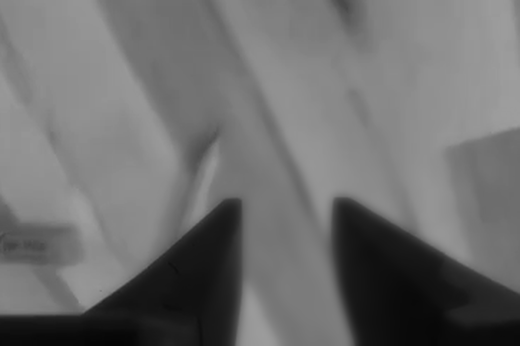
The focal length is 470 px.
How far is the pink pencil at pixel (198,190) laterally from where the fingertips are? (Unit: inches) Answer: left 1.2 in
